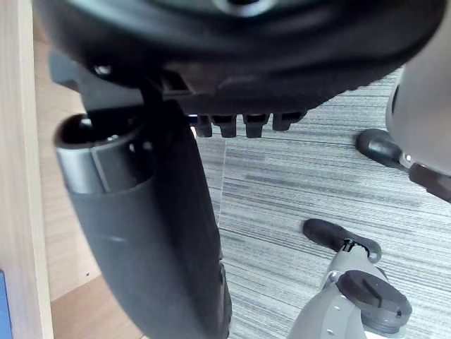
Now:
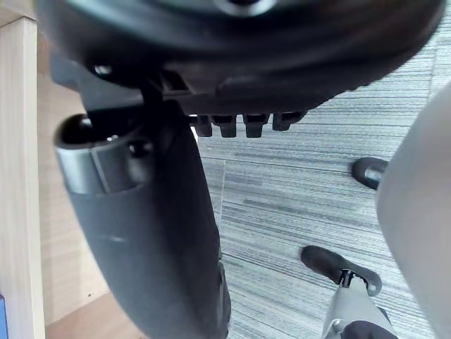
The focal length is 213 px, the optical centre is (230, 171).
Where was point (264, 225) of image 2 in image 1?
[266, 200]
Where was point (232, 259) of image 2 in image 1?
[234, 235]
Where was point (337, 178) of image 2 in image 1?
[341, 151]
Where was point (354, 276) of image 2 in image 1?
[356, 245]
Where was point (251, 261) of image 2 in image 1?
[253, 236]
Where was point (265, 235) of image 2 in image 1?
[267, 210]
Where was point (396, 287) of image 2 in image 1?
[395, 255]
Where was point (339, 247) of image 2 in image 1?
[340, 219]
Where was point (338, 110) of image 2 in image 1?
hidden
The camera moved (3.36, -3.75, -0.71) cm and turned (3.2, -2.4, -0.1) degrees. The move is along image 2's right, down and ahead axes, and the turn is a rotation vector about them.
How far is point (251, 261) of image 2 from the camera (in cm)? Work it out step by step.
In image 1: (253, 236)
Lens distortion: small
Without the rotation = (253, 236) rotated by (-3.2, 2.4, 0.1) degrees = (262, 250)
Shift in x = 262 − 251 = 11 px
Pixels from centre = 262 − 230 = 32 px
Depth = (focal length × move right − pixels from centre × move ahead) / shift = (213 × 3.36 − 32 × (-0.71)) / 11 = (715.68 − (-22.72)) / 11 = 738.4 / 11 = 67.1 cm
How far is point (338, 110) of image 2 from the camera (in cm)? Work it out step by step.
In image 1: hidden, so can't triangulate
Depth ≈ 51.3 cm
